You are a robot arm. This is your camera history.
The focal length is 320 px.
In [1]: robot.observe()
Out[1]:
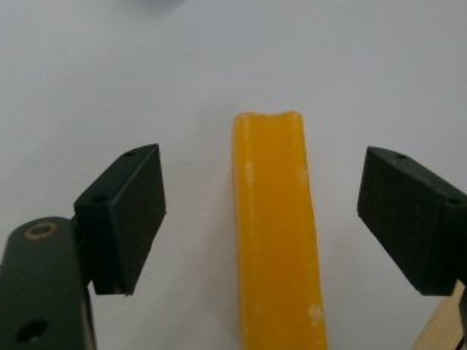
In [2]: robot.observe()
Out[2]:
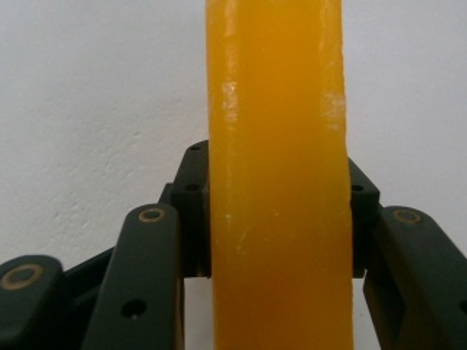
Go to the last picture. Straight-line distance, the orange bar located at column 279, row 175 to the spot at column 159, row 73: 98 millimeters.
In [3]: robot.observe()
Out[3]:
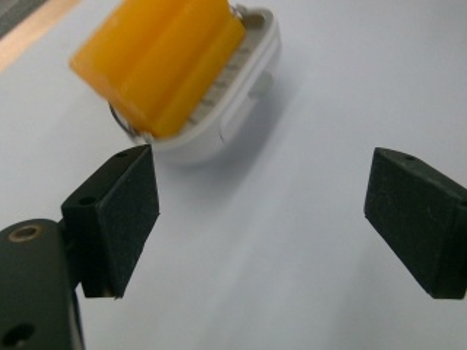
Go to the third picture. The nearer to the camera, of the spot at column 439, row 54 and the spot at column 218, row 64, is the spot at column 218, row 64.
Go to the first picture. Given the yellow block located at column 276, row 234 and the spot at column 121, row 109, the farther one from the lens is the spot at column 121, row 109.
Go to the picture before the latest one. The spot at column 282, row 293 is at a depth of 73 millimeters.
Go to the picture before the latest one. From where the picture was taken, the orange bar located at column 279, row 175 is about 74 millimeters away.
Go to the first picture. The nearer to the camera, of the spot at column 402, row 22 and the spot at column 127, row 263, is the spot at column 127, row 263.
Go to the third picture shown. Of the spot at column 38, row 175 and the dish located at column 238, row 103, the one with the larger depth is the spot at column 38, row 175.
